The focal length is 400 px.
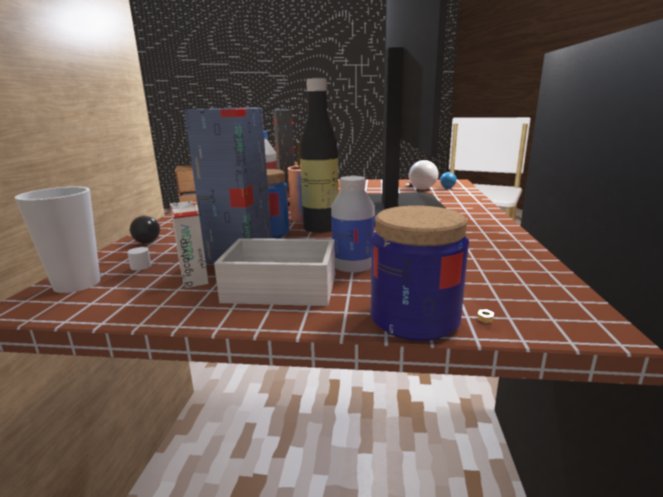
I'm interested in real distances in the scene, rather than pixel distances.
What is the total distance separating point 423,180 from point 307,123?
391 millimetres

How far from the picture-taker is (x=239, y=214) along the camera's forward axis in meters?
0.499

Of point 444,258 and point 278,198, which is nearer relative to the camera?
point 444,258

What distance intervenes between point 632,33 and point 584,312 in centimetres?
50.8

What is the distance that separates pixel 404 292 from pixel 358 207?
6.51 inches

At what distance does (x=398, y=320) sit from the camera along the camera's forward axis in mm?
343

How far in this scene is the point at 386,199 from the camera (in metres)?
0.742

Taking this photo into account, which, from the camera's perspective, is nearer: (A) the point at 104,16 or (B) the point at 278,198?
(B) the point at 278,198

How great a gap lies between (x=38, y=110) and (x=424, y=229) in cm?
79.9

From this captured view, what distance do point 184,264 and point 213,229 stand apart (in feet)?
0.250

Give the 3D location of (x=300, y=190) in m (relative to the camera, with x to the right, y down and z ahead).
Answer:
(-0.053, -0.100, 0.688)

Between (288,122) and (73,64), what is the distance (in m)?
0.457

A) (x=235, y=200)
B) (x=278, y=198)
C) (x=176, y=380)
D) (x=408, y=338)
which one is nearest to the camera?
(x=408, y=338)

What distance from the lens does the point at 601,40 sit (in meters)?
0.711

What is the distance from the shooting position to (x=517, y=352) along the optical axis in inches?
13.22

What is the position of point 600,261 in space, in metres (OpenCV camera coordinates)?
(0.468, 0.022, 0.701)

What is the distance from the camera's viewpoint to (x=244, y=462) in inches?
44.77

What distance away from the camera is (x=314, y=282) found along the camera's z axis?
40.7cm

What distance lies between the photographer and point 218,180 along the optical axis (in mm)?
490

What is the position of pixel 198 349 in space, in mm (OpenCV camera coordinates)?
(-123, 93, 371)

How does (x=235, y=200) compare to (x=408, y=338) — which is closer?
(x=408, y=338)

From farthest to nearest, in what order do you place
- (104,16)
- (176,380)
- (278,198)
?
(176,380)
(104,16)
(278,198)

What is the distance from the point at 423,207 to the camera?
1.237 ft
